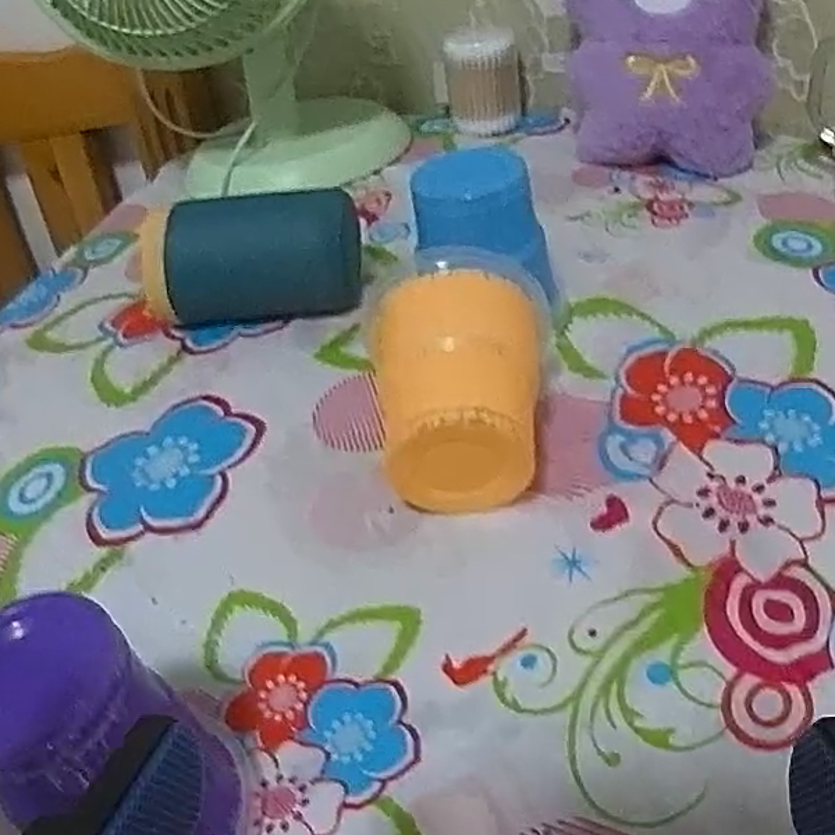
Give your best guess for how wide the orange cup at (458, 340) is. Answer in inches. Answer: 2.3 inches
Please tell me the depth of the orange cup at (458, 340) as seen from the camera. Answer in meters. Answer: 0.301 meters
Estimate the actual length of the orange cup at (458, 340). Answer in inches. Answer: 3.8 inches
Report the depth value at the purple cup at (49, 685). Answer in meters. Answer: 0.176 meters
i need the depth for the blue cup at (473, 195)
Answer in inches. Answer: 13.5 inches
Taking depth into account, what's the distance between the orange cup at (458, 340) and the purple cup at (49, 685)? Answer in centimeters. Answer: 18.3 centimeters
